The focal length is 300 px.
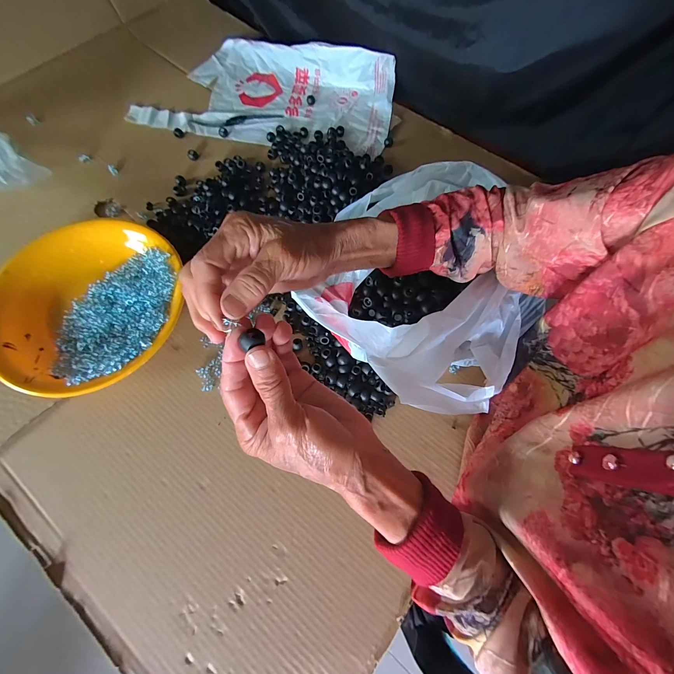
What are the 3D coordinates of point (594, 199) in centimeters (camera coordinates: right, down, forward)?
(19.1, -10.1, 22.1)

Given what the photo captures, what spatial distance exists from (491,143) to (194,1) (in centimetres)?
69.8

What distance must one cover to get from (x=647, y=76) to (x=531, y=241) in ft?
1.08

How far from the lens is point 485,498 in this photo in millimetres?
273

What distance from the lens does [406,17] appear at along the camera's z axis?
0.47 meters

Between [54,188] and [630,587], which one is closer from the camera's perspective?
[630,587]

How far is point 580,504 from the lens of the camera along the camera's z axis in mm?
201

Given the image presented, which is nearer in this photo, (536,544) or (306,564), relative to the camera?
(536,544)

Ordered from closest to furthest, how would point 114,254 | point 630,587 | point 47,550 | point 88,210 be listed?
point 630,587 < point 47,550 < point 114,254 < point 88,210

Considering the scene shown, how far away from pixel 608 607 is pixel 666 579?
31 mm

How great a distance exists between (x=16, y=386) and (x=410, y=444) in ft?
1.52

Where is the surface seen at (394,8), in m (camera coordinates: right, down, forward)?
(0.091, -0.524, 0.476)

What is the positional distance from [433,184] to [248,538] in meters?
0.48

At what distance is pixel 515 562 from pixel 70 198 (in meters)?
0.74

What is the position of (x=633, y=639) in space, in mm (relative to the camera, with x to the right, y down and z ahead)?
(139, 141, 140)

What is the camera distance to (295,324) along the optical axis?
41.6 cm

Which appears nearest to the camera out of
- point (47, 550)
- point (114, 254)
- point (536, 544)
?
point (536, 544)

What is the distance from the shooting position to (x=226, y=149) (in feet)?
1.70

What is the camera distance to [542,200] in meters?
0.26

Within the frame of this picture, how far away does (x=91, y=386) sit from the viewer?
1.132ft

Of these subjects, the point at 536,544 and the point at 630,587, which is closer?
the point at 630,587

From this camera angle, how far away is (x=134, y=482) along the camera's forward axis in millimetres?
350

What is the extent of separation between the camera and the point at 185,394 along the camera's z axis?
1.265ft
